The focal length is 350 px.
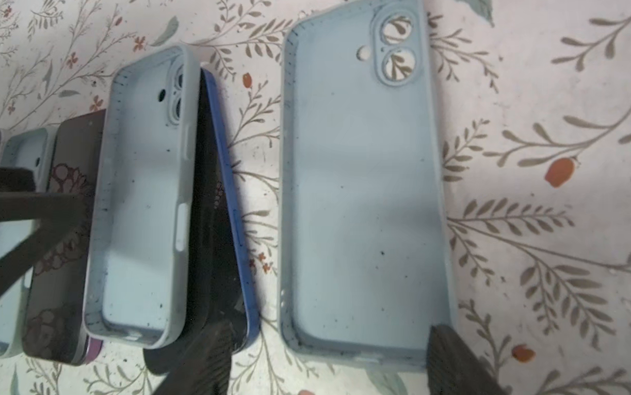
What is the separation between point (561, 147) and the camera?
0.401ft

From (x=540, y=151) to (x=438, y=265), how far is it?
0.06 meters

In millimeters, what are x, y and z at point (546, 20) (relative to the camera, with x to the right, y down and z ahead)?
(93, -67, 127)

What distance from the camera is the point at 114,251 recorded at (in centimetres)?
21.7

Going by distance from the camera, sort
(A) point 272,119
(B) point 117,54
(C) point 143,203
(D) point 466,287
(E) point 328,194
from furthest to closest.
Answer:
(B) point 117,54 → (C) point 143,203 → (A) point 272,119 → (E) point 328,194 → (D) point 466,287

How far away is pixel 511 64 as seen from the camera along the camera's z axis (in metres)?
0.13

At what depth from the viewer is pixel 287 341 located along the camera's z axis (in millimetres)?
161

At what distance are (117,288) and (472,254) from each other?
193mm

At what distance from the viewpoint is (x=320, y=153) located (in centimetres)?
16.8

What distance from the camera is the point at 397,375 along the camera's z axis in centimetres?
14.3

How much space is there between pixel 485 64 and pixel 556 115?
0.03 m

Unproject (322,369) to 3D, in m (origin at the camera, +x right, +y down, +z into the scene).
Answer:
(0.004, 0.066, 0.157)

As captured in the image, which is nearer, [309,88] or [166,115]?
[309,88]

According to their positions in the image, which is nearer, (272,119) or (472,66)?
(472,66)

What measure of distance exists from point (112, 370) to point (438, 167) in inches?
8.16

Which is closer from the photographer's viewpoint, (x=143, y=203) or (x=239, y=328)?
(x=239, y=328)

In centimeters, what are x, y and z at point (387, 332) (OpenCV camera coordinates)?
(2.9, 4.9, 14.5)

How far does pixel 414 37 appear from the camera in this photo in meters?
0.15

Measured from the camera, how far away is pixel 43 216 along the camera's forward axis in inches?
6.58

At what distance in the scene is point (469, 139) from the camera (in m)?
0.14

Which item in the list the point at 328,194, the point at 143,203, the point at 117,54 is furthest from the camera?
the point at 117,54

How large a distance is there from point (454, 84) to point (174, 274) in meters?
0.16

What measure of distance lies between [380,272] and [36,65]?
0.35 metres
